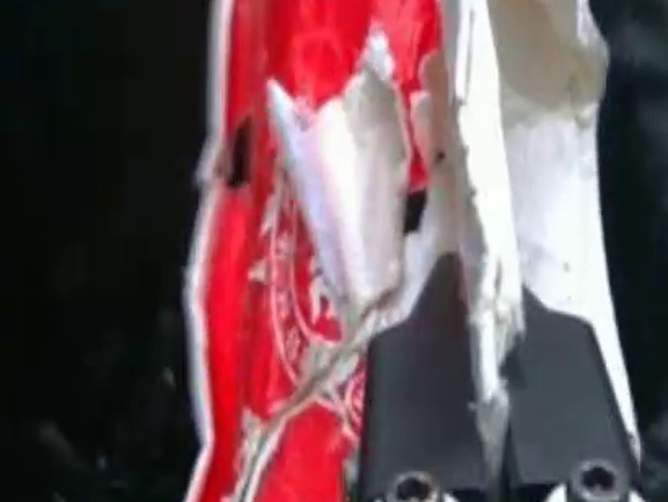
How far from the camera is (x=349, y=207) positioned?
121 millimetres

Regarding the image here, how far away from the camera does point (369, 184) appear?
12.1cm

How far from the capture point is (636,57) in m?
0.18

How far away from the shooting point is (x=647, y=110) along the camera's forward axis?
0.18 meters

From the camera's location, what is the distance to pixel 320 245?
0.12m

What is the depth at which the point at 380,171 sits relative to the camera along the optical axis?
4.81 inches
